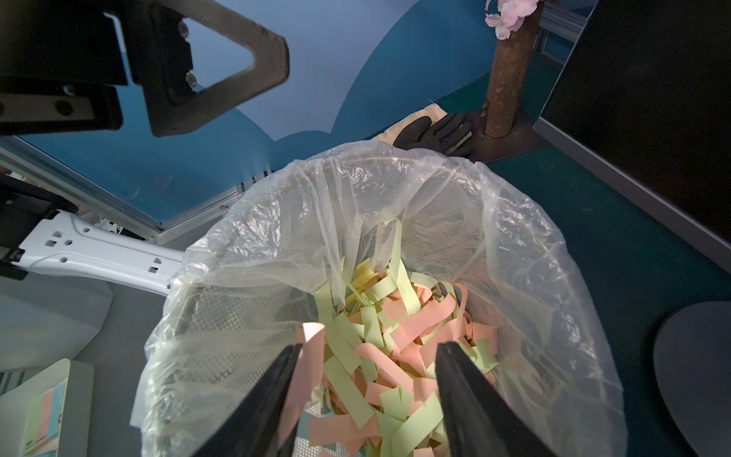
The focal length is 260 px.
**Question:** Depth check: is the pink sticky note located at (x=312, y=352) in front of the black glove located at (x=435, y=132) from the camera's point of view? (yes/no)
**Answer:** Yes

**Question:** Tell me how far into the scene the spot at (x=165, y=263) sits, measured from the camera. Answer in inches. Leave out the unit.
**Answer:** 11.9

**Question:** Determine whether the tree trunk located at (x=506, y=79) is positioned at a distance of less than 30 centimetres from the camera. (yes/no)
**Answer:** No

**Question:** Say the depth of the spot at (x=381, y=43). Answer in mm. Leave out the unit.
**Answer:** 531

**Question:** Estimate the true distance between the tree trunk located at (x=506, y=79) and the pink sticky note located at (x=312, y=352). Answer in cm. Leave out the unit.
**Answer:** 48.4

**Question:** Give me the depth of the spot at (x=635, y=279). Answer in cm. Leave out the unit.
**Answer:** 35.0

